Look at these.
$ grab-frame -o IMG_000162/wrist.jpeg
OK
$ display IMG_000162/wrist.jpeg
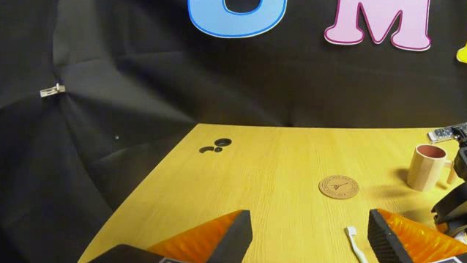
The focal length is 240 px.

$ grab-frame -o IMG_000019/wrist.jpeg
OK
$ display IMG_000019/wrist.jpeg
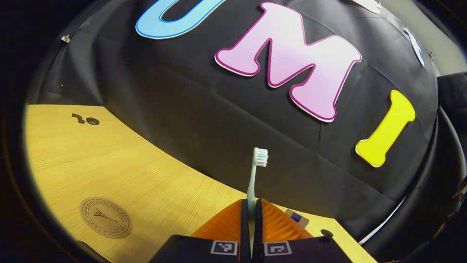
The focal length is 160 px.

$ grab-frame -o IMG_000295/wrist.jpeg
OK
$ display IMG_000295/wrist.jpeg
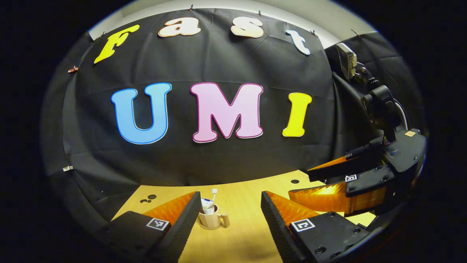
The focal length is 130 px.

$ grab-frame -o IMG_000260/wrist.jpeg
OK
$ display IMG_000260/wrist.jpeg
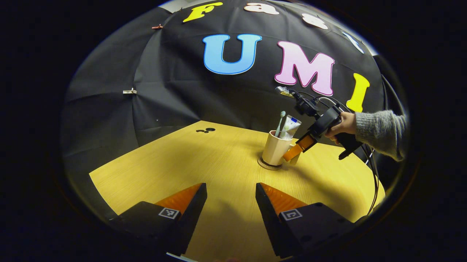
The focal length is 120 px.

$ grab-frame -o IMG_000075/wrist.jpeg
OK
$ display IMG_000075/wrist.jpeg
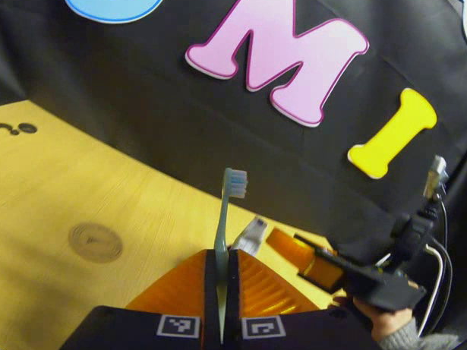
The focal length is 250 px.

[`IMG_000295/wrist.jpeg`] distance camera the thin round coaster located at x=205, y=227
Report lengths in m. 0.356 meters.
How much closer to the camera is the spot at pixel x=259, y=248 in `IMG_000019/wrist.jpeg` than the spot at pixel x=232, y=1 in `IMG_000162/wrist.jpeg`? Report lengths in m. 0.491 meters.
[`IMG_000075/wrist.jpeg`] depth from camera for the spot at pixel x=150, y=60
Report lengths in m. 0.450 meters.
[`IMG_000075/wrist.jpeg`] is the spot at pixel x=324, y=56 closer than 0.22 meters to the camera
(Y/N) N.
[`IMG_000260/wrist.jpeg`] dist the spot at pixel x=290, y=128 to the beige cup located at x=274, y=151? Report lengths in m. 0.091 meters.
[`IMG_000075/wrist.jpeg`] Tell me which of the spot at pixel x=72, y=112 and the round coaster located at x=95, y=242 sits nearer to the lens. The round coaster located at x=95, y=242.
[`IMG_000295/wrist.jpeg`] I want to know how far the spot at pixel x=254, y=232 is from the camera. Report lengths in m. 0.324 meters.
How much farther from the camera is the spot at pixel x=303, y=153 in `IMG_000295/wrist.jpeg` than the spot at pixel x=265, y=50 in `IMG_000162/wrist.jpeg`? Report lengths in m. 0.130 meters.
